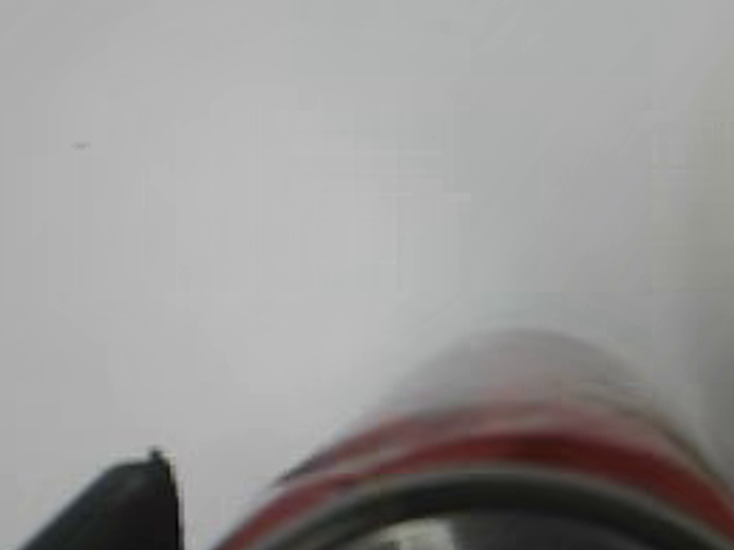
Q: camera to the spot at pixel [185, 146] distance pls
Use cm.
A: Close to 27.1 centimetres.
Q: Okay, how far behind the spot at pixel [83, 542] does the spot at pixel [103, 185] sit, in cm?
A: Just about 16.8 centimetres.
Q: what is distance of the spot at pixel [565, 214] to the camera
Use cm.
A: 26.0 centimetres, roughly.
